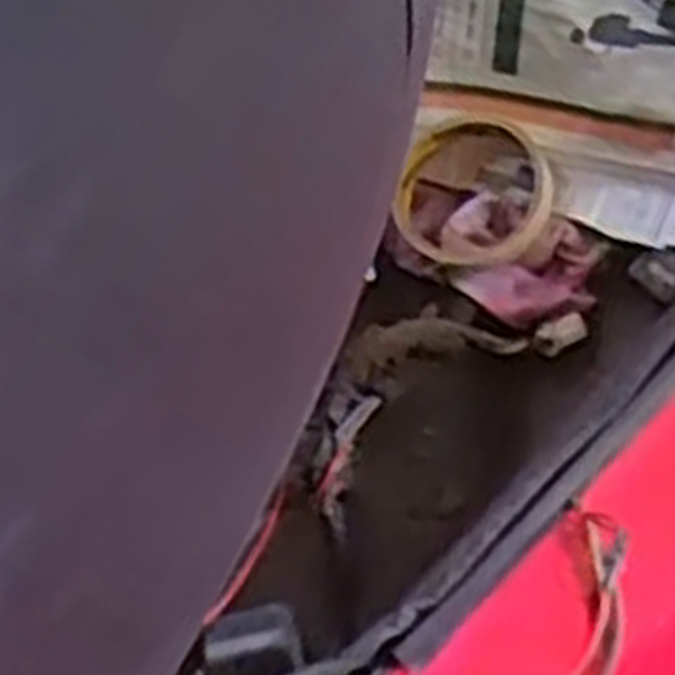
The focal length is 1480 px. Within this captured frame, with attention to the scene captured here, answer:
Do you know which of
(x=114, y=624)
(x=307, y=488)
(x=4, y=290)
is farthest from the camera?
(x=307, y=488)

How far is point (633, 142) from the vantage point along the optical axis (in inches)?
31.50

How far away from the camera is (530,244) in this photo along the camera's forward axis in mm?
811

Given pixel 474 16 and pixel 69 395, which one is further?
pixel 474 16

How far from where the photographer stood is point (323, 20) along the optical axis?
10.36 inches

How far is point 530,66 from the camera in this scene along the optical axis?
2.693 feet

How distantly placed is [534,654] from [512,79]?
333 mm

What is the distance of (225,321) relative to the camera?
306 mm

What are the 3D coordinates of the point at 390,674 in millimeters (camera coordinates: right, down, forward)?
(23, 141, 641)

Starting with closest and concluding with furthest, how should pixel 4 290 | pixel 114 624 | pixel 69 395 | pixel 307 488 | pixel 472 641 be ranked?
pixel 4 290 → pixel 69 395 → pixel 114 624 → pixel 472 641 → pixel 307 488

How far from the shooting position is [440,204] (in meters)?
0.853

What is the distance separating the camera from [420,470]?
0.808m

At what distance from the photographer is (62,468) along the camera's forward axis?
11.37 inches

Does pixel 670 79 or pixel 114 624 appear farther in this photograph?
pixel 670 79

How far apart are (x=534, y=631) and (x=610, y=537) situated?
0.052 meters

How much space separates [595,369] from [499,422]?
0.059 meters

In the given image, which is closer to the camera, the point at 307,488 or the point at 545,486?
the point at 545,486

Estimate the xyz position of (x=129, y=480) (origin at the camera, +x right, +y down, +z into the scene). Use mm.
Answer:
(-42, 29, 315)

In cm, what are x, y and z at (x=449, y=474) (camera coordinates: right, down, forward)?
(6.0, 7.3, 79.8)

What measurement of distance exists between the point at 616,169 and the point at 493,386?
5.42 inches

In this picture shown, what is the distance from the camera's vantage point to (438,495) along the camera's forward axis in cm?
79.7

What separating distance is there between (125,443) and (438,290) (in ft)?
1.725

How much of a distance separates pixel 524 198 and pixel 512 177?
0.017 m
